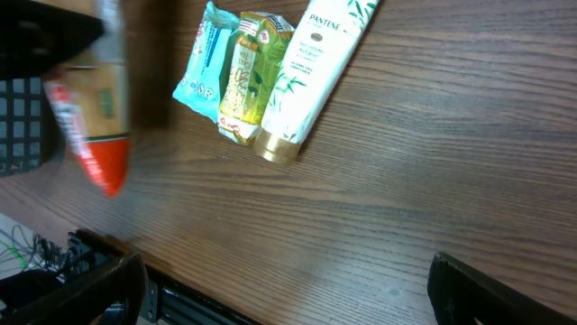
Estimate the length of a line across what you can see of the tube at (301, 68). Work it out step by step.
Physical size ~ 5.9 cm
Opposite edges: (283, 59), (334, 86)
Size in pixels = sqrt((334 - 283)**2 + (86 - 59)**2) = 58 px
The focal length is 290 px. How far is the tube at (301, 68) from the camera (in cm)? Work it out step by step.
Distance from the camera = focal length * physical size / size in pixels = 290 * 5.9 / 58 = 29.5 cm
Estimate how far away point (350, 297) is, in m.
0.324
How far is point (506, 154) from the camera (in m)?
0.250
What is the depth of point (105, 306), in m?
0.077
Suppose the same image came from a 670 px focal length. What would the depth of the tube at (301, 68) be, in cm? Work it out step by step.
Distance from the camera = focal length * physical size / size in pixels = 670 * 5.9 / 58 = 68.2 cm
